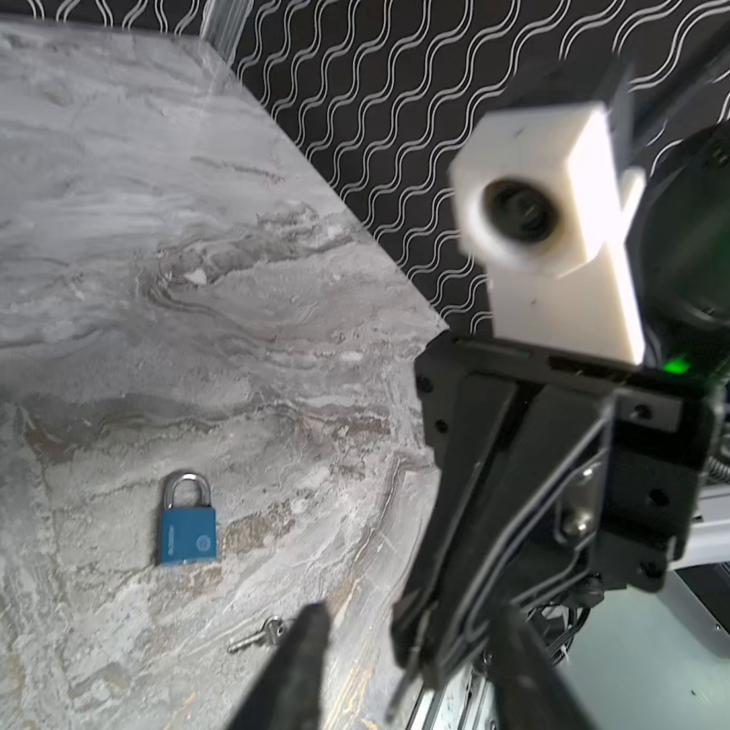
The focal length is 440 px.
Operator: Do I correct left or right to get aligned with the blue padlock at column 189, row 526?
Robot: left
Operator: Do I correct left or right to get aligned with the small key at column 258, row 635?
Robot: left
Operator: Do the fingers need to come up or go down in the wrist cam's view to aim at the small key at column 258, row 635?
Robot: down
Operator: Teleop check — nudging the hand 9 cm forward, would it still be short of the small key at column 258, row 635?
Robot: yes
Operator: How far must the jaws travel forward to reach the level of the blue padlock at column 189, row 526, in centimetres?
Robot: 17.8
